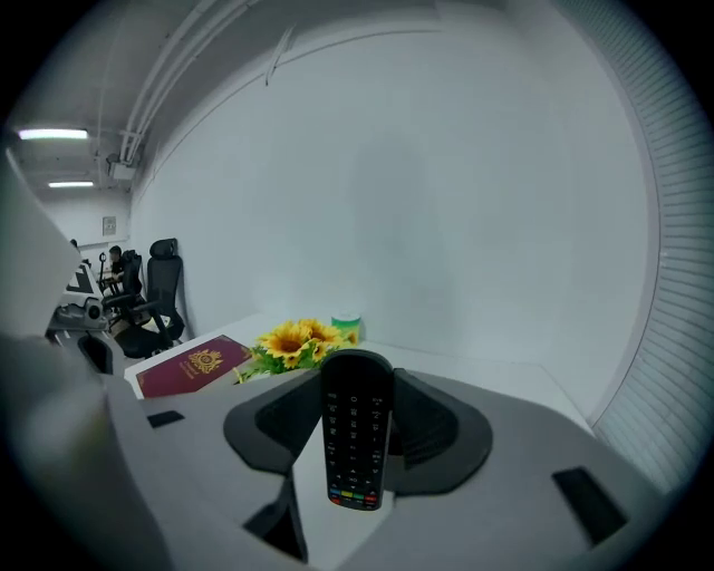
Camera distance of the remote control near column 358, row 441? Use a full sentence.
The z-distance from the camera to the remote control near column 358, row 441 is 0.09 m.
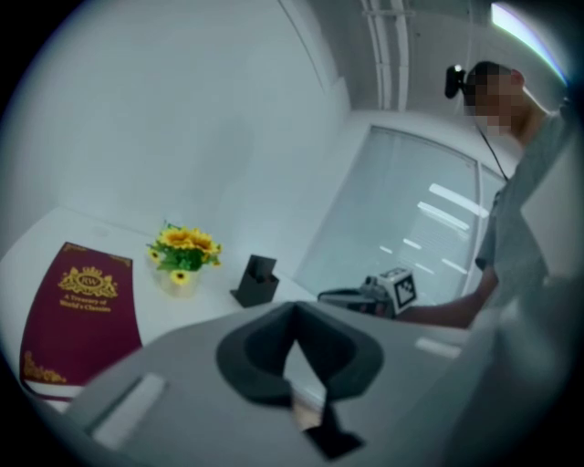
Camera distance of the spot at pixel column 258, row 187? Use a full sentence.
The z-distance from the camera to the spot at pixel column 258, row 187 is 0.76 m.
